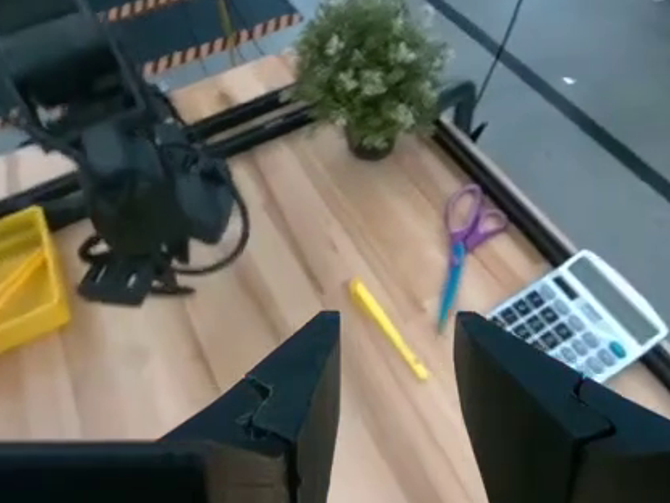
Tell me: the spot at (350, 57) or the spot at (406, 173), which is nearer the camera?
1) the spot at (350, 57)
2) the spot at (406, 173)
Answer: 1)
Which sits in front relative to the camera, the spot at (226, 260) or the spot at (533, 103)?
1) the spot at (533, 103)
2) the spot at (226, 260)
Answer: 2)
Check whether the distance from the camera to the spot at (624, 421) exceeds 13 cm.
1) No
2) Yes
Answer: 1)
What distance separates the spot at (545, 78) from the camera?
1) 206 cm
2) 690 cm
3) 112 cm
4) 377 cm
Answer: 1)
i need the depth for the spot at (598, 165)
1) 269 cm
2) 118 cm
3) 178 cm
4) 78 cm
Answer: 3)
